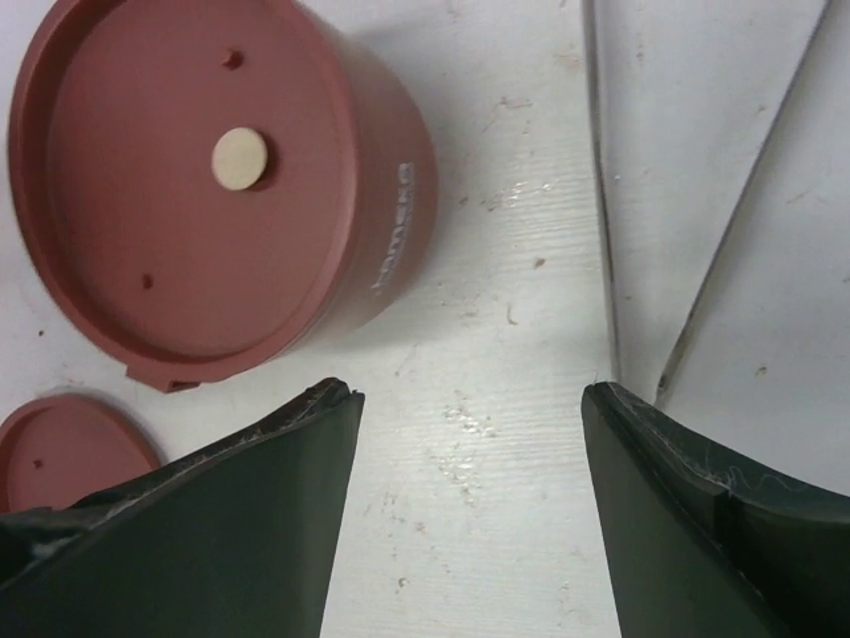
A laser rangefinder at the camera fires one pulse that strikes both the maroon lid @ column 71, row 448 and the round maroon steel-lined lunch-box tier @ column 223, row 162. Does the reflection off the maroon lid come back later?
yes
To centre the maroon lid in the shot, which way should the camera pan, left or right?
left
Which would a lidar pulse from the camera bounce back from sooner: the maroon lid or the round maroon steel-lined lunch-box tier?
the round maroon steel-lined lunch-box tier
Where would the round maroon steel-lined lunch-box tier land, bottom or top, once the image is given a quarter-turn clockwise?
top
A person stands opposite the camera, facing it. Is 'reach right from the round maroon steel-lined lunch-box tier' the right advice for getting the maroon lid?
yes
